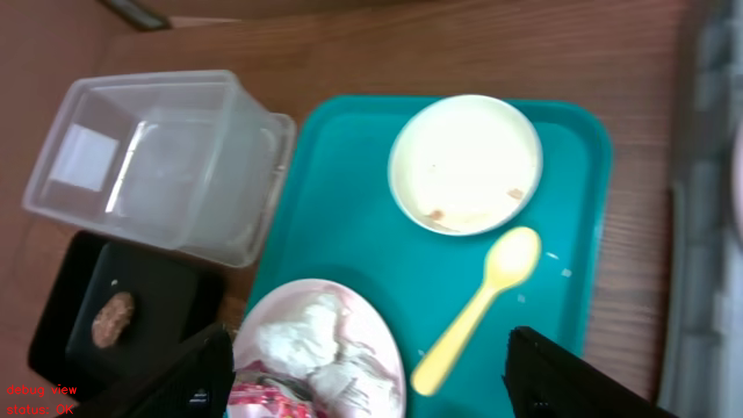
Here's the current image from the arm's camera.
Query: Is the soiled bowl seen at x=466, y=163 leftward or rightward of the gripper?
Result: right
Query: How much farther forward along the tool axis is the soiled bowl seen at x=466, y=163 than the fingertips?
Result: 252 mm
